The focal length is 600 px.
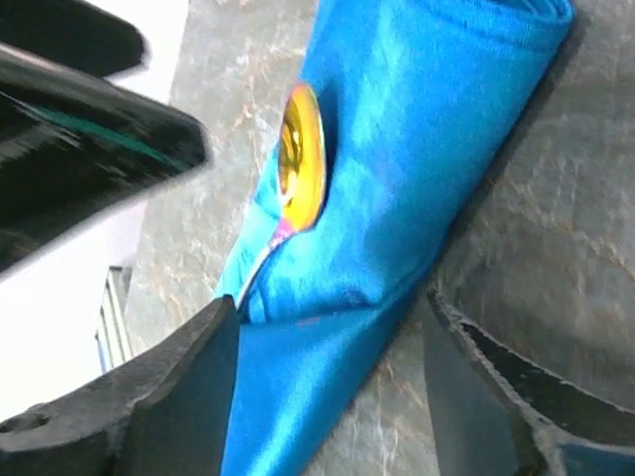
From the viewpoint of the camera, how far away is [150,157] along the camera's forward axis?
13.8 cm

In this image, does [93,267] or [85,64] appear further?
[93,267]

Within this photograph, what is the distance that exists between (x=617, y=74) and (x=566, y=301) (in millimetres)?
46

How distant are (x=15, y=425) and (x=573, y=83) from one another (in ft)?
0.390

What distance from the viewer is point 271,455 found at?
197 mm

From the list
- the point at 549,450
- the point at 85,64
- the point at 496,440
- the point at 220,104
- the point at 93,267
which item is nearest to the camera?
the point at 549,450

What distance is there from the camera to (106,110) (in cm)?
12.7

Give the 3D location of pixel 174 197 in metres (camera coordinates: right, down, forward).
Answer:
(-0.094, -0.026, 0.399)

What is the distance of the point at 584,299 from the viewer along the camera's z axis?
0.117 metres

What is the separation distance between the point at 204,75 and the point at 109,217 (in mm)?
244

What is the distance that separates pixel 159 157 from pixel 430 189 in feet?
0.205

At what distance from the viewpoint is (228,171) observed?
31.3cm

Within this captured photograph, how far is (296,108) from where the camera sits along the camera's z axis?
19.2cm

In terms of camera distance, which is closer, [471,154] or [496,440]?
[496,440]

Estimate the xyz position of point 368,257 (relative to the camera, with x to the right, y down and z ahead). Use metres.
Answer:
(0.013, 0.005, 0.150)

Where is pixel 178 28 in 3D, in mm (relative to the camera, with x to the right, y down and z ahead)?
(-108, -164, 472)

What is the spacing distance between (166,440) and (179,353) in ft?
0.060

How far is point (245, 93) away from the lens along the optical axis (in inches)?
11.91

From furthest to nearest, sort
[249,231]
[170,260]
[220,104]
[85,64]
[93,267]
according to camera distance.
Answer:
[93,267] → [170,260] → [220,104] → [249,231] → [85,64]

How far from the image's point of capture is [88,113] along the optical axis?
12.5 cm

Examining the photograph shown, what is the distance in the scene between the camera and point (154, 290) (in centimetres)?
42.2

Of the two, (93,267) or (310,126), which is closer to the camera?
(310,126)
